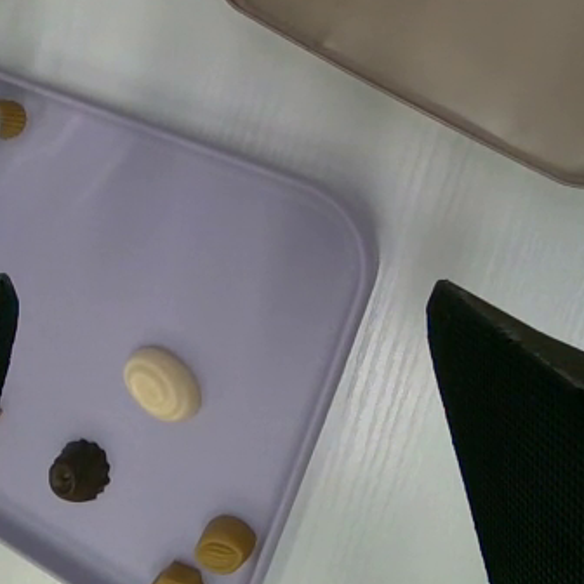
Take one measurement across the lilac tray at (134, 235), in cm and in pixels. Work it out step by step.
Physical size ≈ 22.0 cm
Opposite edges: (17, 550), (170, 134)
Apparent size = √((170 − 17)² + (550 − 134)²) = 443 px
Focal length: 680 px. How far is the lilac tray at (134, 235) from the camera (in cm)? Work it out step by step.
Distance = focal length × physical size ÷ apparent size = 680 × 22.0 ÷ 443 = 33.8 cm
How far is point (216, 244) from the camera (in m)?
0.299
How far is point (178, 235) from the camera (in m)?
0.306
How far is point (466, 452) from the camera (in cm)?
12.7
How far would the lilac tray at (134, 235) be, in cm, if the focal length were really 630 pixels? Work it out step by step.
Distance = focal length × physical size ÷ apparent size = 630 × 22.0 ÷ 443 = 31.3 cm
